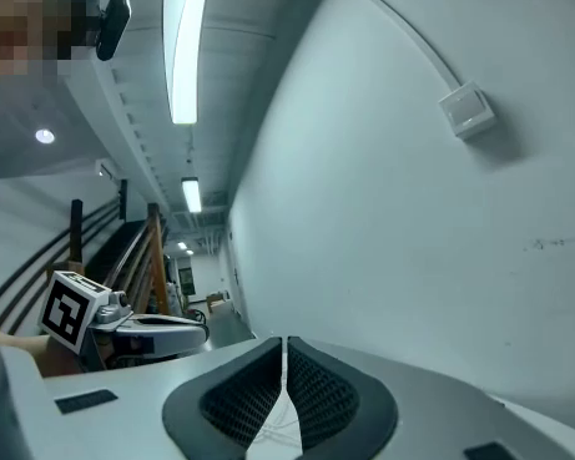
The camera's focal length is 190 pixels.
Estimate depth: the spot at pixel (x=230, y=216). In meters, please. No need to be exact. 3.31m.
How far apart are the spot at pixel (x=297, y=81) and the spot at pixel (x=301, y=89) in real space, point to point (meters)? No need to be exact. 0.07m.
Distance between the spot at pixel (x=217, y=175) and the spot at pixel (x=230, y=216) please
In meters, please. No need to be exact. 0.83m.
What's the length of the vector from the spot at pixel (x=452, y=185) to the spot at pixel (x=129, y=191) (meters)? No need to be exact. 5.71m.
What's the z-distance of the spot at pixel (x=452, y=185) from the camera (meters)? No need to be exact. 0.32m.
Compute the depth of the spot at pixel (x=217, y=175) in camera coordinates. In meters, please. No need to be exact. 2.73m.
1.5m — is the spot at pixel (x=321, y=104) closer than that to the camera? Yes.
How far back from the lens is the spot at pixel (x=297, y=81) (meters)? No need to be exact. 0.82m.
